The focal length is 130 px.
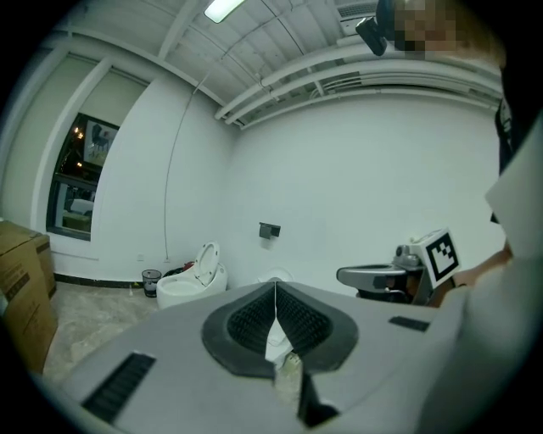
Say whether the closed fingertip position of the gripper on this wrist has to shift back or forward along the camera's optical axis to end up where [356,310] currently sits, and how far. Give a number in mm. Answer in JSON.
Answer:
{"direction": "back", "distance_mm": 54}

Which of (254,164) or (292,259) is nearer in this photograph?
(292,259)

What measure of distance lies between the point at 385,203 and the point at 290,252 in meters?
0.817

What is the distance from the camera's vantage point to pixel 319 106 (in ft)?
3.721

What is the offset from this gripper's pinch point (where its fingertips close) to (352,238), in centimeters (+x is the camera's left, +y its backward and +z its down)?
(-54.4, -69.4, 9.7)

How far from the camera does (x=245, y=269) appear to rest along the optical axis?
1326 mm

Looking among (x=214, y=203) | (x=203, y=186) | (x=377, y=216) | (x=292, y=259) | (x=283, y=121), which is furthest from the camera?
(x=214, y=203)

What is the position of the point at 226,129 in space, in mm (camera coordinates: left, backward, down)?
(761, -1799, -1451)

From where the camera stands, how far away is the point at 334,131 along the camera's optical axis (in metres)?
0.999

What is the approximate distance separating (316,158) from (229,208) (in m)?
1.234

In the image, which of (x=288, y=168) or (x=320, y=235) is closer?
(x=320, y=235)

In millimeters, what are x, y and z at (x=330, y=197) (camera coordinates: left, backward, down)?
(-447, -946, -150)

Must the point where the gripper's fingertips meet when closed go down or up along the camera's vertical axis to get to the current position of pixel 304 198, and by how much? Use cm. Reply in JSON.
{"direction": "up", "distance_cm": 21.1}

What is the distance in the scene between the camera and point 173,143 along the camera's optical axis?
1.240 metres

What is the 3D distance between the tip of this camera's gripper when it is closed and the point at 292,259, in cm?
99.1

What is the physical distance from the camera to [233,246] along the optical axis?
1505 millimetres

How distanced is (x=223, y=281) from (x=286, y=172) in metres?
1.253

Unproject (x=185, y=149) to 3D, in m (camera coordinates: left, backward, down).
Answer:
(1.153, -1.374, -0.889)

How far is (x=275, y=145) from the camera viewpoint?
1402mm

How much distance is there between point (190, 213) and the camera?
5.117 feet

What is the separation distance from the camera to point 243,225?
1.455 metres

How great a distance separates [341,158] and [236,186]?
4.310 feet

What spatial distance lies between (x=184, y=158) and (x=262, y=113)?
55.61 inches

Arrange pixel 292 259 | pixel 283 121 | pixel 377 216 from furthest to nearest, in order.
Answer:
pixel 283 121
pixel 292 259
pixel 377 216

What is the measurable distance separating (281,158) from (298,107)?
0.705m

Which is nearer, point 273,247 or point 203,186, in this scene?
point 273,247

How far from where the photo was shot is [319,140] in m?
1.078
